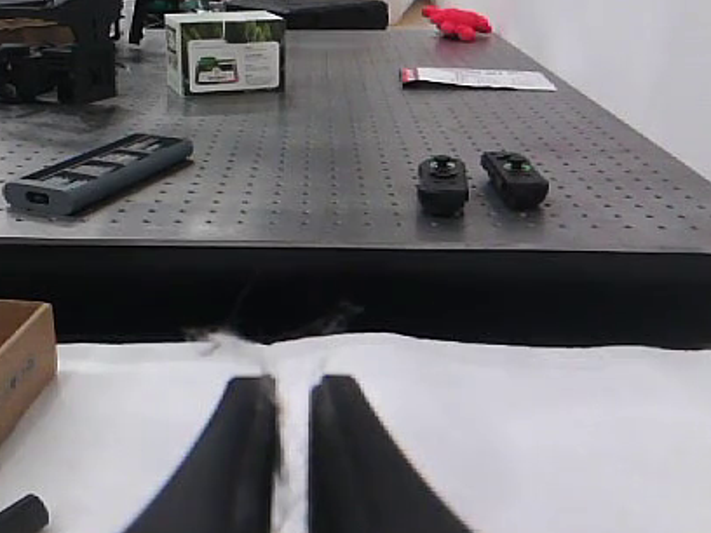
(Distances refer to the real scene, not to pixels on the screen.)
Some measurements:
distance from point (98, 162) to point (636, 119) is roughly 60.9 cm
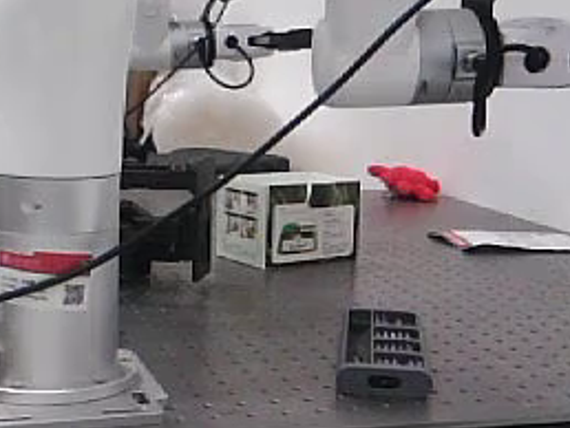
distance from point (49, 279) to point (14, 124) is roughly 9.2 cm
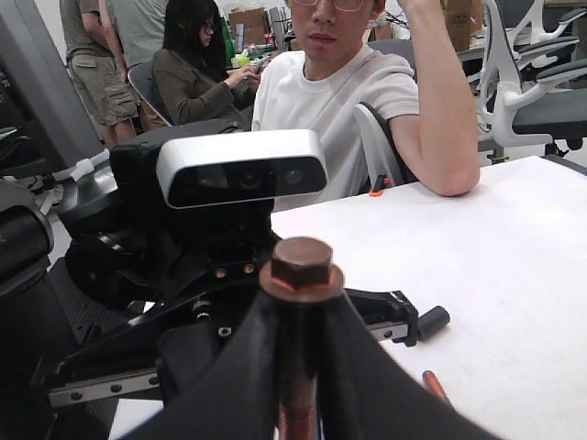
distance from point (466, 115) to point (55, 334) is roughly 52.1 cm
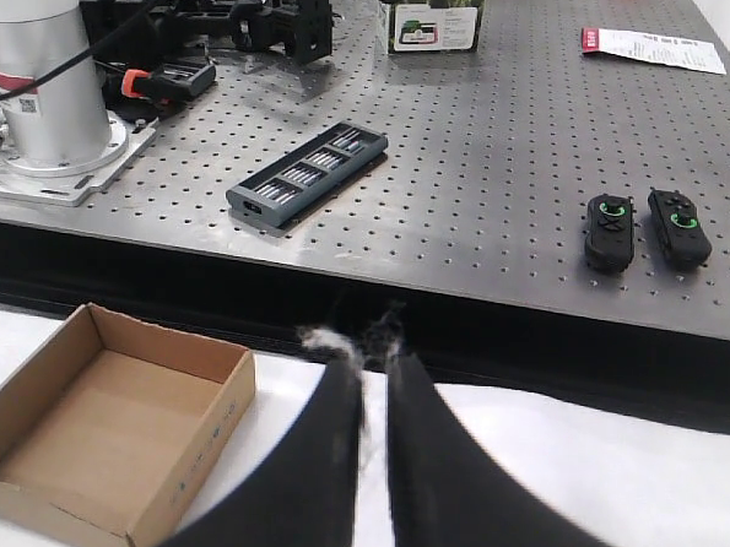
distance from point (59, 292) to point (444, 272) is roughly 36.8 cm
